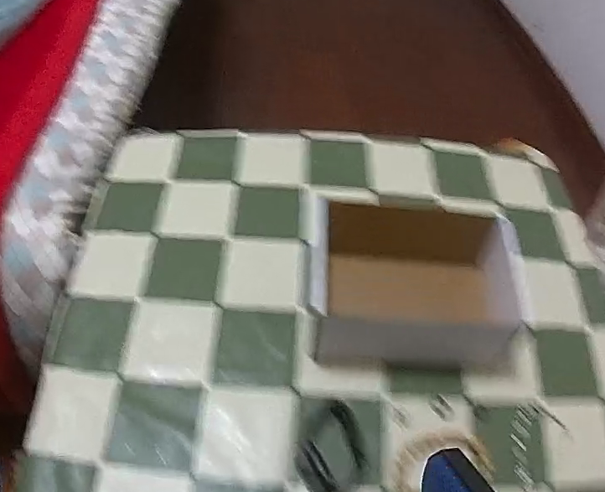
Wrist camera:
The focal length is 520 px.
Out of the spot at pixel (x=487, y=323) and the spot at pixel (x=592, y=334), closest to the camera is the spot at pixel (x=487, y=323).
The distance from the camera to the spot at pixel (x=40, y=407) is 39 cm.
Looking through the camera, the spot at pixel (x=576, y=376) is about 44 cm away.
A string stretched from the spot at pixel (x=576, y=376) to the spot at pixel (x=550, y=370) would measure 3 cm.
